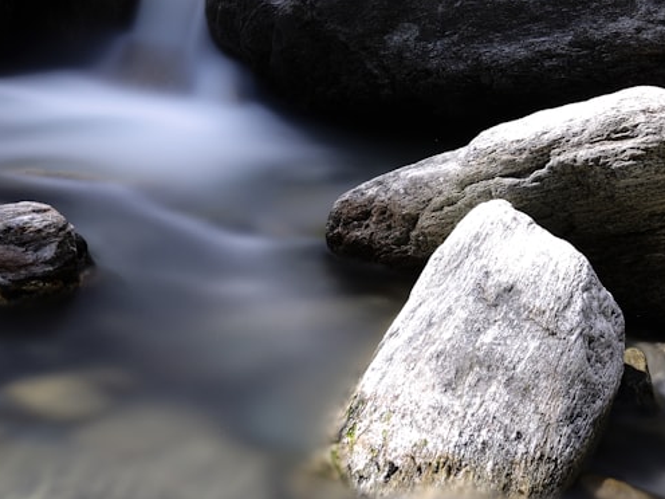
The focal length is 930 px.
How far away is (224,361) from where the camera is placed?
325 centimetres

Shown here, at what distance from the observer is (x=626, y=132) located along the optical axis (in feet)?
10.3

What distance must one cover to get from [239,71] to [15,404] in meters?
4.39

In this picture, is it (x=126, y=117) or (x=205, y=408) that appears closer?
(x=205, y=408)

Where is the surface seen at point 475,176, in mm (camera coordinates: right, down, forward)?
(539, -275, 3449)

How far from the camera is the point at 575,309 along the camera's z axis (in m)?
2.59

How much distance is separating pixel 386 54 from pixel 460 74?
480 mm

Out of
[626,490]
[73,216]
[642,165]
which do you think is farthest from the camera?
[73,216]

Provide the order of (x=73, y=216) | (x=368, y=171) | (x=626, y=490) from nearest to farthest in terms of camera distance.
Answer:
(x=626, y=490)
(x=73, y=216)
(x=368, y=171)

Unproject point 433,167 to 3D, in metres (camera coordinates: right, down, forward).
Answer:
(0.40, -0.33, 3.65)

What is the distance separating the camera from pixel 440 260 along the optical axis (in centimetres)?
286

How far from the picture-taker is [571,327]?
256 centimetres

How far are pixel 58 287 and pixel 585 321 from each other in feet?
6.35

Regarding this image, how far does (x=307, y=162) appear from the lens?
557 centimetres

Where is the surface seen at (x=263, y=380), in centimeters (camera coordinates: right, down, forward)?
(-22, 43, 315)

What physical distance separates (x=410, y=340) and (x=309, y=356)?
2.41 feet

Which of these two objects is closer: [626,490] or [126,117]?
[626,490]

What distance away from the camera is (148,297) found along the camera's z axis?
12.1ft

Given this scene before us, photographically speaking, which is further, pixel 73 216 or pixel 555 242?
pixel 73 216

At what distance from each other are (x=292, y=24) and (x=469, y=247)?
351cm

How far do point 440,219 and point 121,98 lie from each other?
12.2 ft

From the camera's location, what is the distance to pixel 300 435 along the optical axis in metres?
2.79

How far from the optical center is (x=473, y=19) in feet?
17.7
